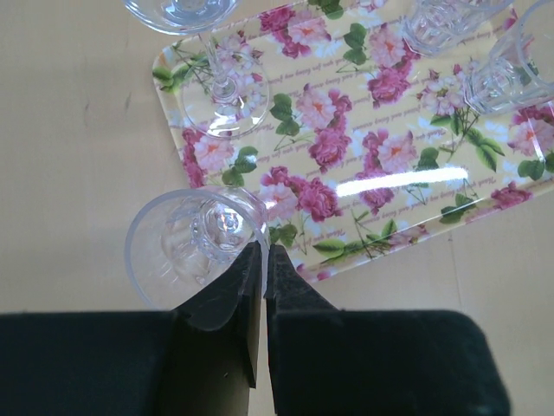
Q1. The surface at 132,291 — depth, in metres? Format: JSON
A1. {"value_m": 0.27}

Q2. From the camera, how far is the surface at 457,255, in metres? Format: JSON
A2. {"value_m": 0.28}

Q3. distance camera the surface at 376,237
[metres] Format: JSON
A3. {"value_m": 0.28}

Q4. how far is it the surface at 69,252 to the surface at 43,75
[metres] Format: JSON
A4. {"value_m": 0.15}

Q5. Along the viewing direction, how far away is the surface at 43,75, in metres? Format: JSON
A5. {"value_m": 0.28}

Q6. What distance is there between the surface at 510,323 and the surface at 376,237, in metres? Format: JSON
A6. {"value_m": 0.13}

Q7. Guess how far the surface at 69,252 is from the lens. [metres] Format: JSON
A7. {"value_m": 0.27}

